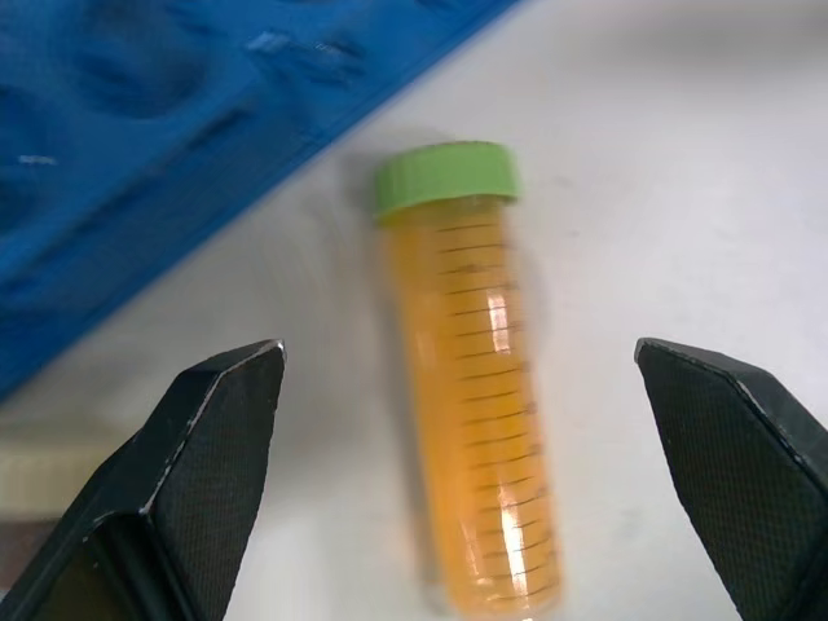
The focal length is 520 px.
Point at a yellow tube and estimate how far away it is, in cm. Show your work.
Location: (474, 388)
Endpoints: (410, 386), (532, 373)
Size in the image = √((532 - 410)² + (386 - 373)²) = 123 px
Physical size ≈ 3.2 cm
Depth = focal length · physical size / size in the image = 520 · 3.2 / 123 = 13.5 cm
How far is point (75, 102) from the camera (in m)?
0.101
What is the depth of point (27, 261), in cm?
10.5
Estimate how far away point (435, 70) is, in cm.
14.6
